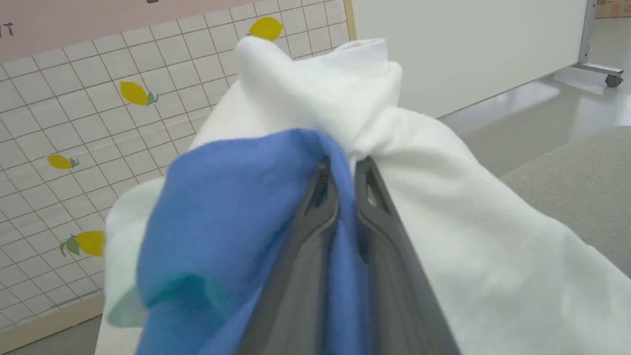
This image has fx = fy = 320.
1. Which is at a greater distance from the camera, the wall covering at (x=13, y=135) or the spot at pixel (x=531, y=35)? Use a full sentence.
Of the wall covering at (x=13, y=135) and the spot at pixel (x=531, y=35), the more remote from the camera is the spot at pixel (x=531, y=35).
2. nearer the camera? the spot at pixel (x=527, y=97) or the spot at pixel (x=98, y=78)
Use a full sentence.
Depth-wise, of the spot at pixel (x=527, y=97) and the spot at pixel (x=98, y=78), the nearer is the spot at pixel (x=98, y=78).
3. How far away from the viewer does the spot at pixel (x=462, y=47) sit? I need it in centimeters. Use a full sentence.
The spot at pixel (x=462, y=47) is at a depth of 101.5 centimeters.
